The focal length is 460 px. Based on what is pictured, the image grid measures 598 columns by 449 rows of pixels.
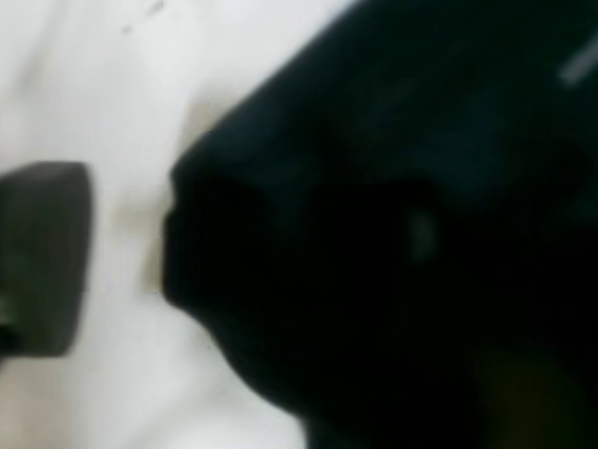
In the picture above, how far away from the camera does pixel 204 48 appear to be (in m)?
0.173

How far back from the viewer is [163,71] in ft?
0.579

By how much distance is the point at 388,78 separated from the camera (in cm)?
15.9

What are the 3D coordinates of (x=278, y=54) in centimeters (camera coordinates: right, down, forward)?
(-0.8, -6.2, 16.7)

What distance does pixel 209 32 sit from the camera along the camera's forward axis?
0.173 m

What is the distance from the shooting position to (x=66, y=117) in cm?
18.6

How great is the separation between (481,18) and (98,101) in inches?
5.65

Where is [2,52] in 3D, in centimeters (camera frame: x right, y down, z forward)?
(-14.1, -8.2, 19.6)

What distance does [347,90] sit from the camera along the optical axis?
15.9cm

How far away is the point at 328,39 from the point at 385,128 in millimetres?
38

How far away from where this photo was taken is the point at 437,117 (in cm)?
15.6

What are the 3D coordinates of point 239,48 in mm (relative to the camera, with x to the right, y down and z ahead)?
(-23, -66, 170)

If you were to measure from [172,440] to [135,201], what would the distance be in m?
0.092

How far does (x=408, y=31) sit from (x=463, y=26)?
16mm

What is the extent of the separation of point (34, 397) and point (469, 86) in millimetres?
201

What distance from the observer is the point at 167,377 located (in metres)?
0.169

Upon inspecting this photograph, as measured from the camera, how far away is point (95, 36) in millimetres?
185

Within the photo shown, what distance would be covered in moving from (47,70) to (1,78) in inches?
1.09
